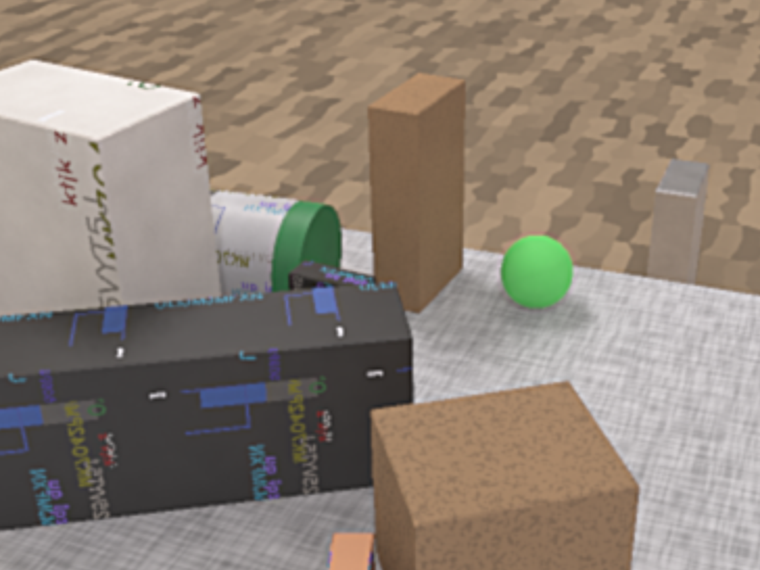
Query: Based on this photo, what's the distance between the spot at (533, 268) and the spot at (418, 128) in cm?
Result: 10 cm
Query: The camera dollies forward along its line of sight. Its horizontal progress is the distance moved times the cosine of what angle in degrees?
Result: 28°
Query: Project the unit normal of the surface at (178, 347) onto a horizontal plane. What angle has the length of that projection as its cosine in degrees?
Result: 89°
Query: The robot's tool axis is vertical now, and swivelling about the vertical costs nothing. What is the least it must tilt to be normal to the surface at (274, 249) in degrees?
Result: 54°
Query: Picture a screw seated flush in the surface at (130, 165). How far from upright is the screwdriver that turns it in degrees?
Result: 90°
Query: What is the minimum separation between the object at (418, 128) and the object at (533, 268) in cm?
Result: 3 cm
